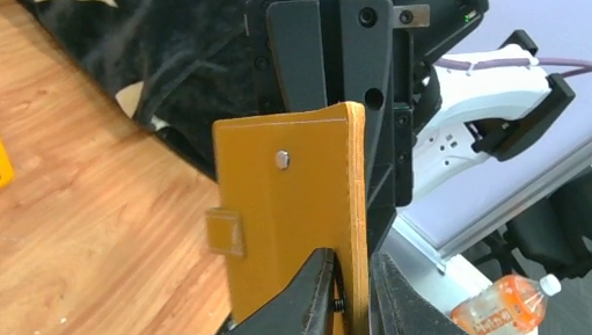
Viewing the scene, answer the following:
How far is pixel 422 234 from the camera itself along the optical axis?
3.255 feet

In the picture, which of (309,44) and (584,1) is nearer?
(309,44)

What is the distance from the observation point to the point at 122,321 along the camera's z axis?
0.562 meters

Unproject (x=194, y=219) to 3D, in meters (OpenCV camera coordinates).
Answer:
(-0.137, 0.072, 0.703)

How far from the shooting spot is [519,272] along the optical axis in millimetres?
2460

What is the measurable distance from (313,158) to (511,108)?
15.19 inches

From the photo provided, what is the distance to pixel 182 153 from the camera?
75.7cm

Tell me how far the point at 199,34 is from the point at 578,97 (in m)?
0.586

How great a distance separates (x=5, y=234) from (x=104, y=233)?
0.099m

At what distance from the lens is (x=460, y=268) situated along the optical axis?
100.6 centimetres

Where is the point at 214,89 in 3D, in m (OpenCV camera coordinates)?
(-0.108, -0.105, 0.705)

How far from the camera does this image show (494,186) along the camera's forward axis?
2.911 feet

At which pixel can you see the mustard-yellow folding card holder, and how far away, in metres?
(287, 195), 0.159 metres

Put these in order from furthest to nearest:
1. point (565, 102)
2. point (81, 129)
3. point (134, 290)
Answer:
point (81, 129), point (134, 290), point (565, 102)

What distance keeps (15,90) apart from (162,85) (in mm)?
180

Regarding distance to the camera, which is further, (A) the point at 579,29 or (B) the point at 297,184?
(A) the point at 579,29

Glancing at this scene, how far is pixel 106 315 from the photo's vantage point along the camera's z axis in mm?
557

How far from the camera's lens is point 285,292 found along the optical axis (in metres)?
0.103
